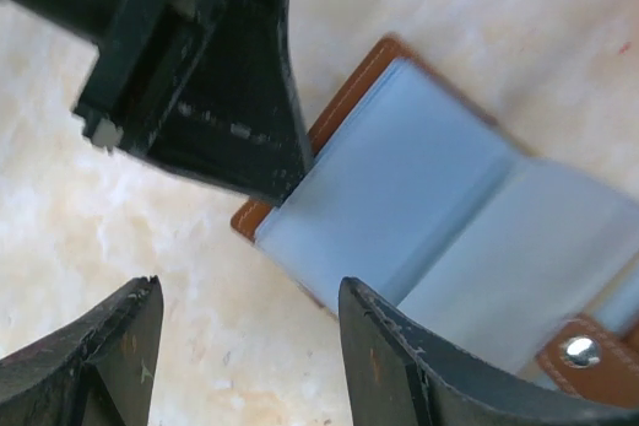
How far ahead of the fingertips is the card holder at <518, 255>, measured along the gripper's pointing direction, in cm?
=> 2.5 centimetres
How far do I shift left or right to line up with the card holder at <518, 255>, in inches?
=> 3.6 inches right
